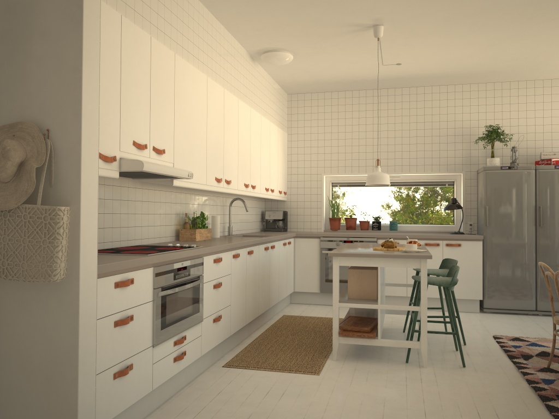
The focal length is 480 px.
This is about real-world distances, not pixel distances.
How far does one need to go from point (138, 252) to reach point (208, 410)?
1025mm

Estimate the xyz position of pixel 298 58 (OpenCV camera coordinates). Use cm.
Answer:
(21, -163, 535)

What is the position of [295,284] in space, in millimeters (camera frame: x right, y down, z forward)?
(202, 1023, 6297)

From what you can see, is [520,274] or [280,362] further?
[520,274]

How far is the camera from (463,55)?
5.25 meters

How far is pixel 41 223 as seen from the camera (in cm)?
200

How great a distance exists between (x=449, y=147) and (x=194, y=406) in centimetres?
486

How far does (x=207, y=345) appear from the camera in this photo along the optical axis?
3502 millimetres

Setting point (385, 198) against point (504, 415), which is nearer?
point (504, 415)

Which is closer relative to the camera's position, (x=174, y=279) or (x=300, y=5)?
(x=174, y=279)

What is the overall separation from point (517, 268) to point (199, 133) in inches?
161

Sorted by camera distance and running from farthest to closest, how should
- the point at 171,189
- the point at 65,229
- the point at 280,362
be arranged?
the point at 171,189 → the point at 280,362 → the point at 65,229

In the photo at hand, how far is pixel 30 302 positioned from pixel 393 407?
212 cm

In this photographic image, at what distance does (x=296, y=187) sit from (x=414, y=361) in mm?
3479

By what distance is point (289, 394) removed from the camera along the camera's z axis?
3.14 m

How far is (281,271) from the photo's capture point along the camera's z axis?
568 centimetres

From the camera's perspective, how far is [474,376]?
3514 mm

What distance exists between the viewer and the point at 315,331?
4.76m

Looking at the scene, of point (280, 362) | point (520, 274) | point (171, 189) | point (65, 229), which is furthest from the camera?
point (520, 274)

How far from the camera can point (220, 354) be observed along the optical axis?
3906 mm

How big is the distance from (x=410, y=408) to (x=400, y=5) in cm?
308

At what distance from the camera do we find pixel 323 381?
339 centimetres

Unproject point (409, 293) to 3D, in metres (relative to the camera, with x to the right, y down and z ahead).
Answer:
(1.59, 1.07, 5.94)
